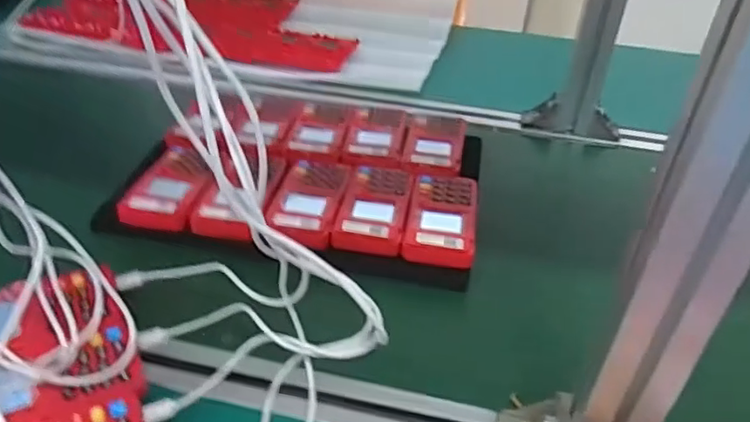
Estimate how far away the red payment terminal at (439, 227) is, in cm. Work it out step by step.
Opposite edges: (438, 176), (439, 266)
Physical size ≈ 8.3 cm
Apparent size = √((439 − 438)² + (266 − 176)²) = 90 px
Focal length ≈ 600 px
Distance = focal length × physical size / apparent size = 600 × 8.3 / 90 = 55.3 cm
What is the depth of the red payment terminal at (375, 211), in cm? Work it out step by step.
Opposite edges: (381, 167), (364, 253)
Physical size ≈ 8.0 cm
Apparent size = √((381 − 364)² + (253 − 167)²) = 88 px
Distance = focal length × physical size / apparent size = 600 × 8.0 / 88 = 54.5 cm
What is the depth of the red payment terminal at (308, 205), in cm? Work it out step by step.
Opposite edges: (337, 163), (311, 249)
Physical size ≈ 8.2 cm
Apparent size = √((337 − 311)² + (249 − 163)²) = 90 px
Distance = focal length × physical size / apparent size = 600 × 8.2 / 90 = 54.7 cm
